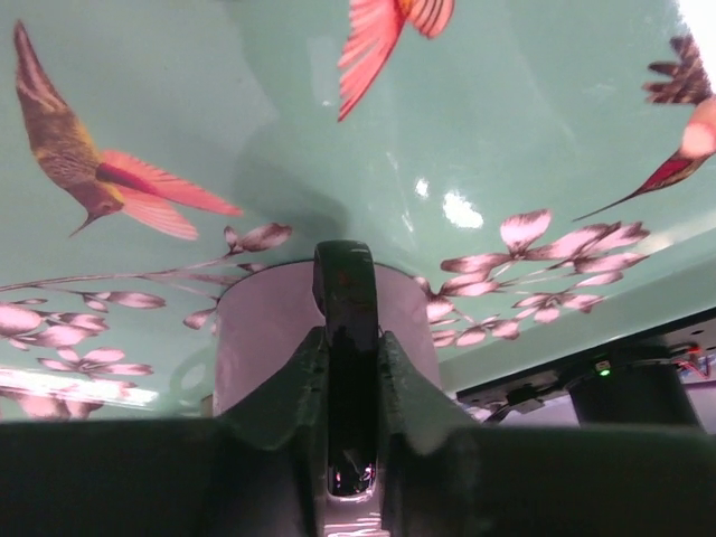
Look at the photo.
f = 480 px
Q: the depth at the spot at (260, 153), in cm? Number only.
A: 12.6
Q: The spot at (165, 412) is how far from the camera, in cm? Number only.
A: 31.5
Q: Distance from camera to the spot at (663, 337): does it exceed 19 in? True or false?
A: False
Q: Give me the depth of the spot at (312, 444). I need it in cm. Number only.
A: 7.9
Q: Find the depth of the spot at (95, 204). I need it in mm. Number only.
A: 137
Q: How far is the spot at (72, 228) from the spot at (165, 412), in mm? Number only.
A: 205
